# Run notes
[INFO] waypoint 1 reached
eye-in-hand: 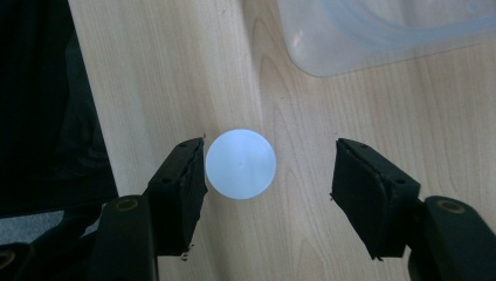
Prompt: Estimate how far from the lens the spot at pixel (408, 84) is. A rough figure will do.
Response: 20cm

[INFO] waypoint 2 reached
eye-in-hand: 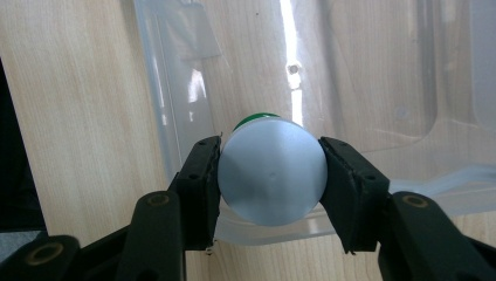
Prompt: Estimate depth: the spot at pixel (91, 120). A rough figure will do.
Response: 20cm

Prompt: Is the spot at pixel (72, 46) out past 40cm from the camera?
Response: no

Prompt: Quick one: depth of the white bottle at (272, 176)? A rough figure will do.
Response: 9cm

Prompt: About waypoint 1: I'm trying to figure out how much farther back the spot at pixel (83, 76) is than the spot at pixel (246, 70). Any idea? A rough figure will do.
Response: 7cm

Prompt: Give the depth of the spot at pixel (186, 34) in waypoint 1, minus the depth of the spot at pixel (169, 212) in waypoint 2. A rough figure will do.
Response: 13cm

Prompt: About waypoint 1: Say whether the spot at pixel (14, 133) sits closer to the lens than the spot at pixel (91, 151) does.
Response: yes

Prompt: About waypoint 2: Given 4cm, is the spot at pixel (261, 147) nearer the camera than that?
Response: no

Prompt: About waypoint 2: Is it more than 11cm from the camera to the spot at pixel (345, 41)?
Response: yes

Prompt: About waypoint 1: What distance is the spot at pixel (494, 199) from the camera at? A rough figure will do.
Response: 21cm

